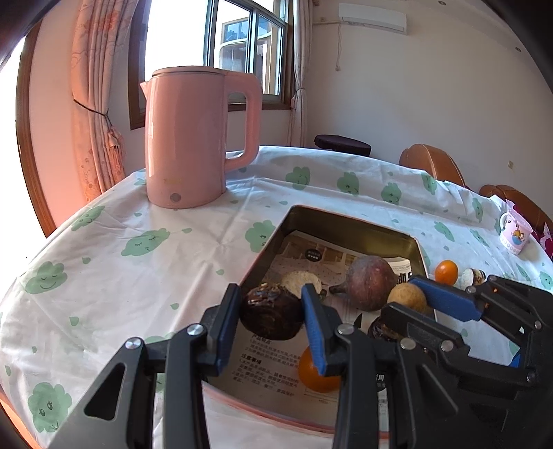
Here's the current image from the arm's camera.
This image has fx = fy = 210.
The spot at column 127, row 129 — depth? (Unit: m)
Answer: It's roughly 0.703 metres from the lens.
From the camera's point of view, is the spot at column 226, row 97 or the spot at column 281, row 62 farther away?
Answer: Farther: the spot at column 281, row 62
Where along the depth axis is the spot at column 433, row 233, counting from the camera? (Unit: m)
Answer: Approximately 0.287 metres.
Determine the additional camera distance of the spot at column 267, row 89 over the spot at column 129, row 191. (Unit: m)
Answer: The gap is 1.472 metres.
